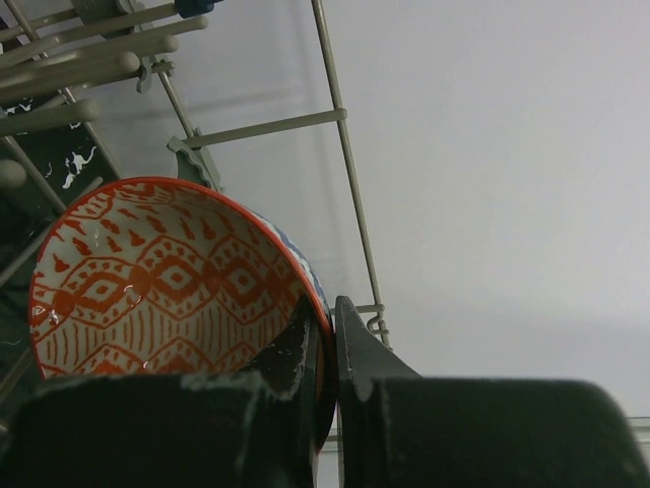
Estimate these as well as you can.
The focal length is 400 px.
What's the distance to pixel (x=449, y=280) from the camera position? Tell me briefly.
Roughly 34.2cm from the viewpoint.

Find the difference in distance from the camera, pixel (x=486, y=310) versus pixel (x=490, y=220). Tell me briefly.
Looks like 8.8cm.

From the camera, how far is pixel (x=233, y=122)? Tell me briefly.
It's roughly 23.7cm from the lens.

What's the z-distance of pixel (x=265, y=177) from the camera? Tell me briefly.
26.7cm, roughly.

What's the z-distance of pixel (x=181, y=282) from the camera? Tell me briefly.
That's 17.9cm.

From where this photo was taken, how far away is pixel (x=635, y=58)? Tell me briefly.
Close to 19.9cm.

